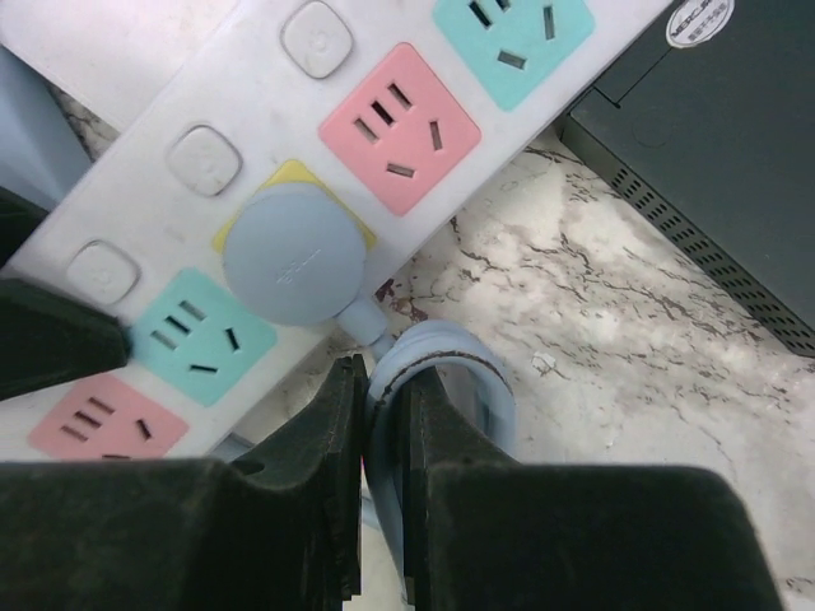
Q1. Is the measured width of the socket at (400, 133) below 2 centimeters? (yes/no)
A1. no

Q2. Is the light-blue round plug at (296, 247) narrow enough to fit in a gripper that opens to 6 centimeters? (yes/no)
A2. yes

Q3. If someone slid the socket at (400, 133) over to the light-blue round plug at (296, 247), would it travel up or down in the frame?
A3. down

